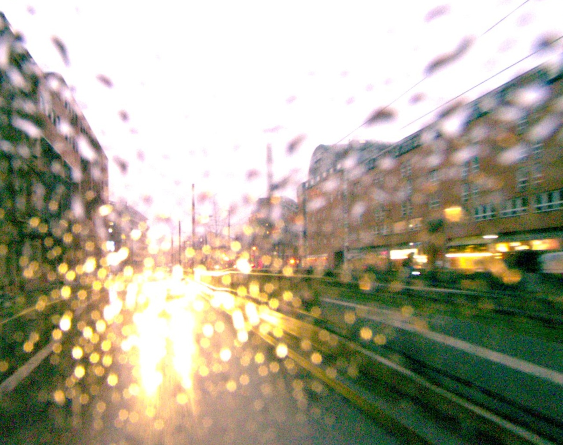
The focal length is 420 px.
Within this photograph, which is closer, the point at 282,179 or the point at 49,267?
the point at 282,179

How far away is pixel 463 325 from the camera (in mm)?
12773

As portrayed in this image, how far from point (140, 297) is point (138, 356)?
11725mm

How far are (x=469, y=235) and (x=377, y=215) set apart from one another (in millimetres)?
20617

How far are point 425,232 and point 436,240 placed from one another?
5.25 feet

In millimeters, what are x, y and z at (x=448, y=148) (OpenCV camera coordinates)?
(18644, -8389, 59804)

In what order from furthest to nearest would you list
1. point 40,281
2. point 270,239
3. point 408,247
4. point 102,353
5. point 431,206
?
1. point 431,206
2. point 408,247
3. point 40,281
4. point 270,239
5. point 102,353

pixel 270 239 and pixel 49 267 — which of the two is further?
pixel 49 267

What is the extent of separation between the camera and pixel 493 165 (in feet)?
173

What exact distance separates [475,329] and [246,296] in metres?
6.07

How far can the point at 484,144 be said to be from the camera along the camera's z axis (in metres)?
54.2

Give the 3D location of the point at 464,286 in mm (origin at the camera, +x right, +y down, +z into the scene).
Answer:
(7972, 3133, 22523)

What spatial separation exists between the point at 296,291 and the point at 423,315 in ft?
24.7

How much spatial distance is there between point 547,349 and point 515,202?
151 feet

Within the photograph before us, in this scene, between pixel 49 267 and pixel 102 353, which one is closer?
pixel 102 353

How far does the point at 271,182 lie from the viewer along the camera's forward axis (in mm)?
11620

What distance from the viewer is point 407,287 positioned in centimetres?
2349

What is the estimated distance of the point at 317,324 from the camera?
769 centimetres

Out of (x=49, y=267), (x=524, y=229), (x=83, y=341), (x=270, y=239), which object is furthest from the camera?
(x=524, y=229)

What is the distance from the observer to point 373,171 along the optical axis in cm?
7793

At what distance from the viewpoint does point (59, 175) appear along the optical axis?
39.2m

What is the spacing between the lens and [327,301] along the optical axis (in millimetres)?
7261

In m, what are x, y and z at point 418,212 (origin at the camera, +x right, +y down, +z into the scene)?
(17.12, -0.99, 65.44)
